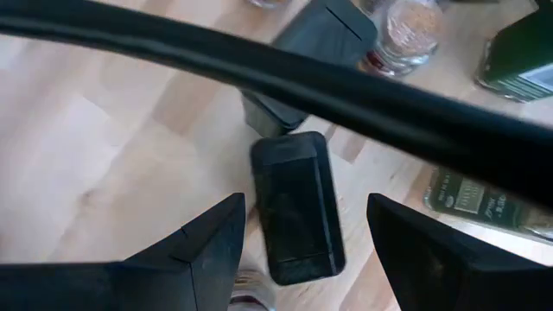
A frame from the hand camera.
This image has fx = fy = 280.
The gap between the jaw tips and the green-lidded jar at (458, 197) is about 11 cm.
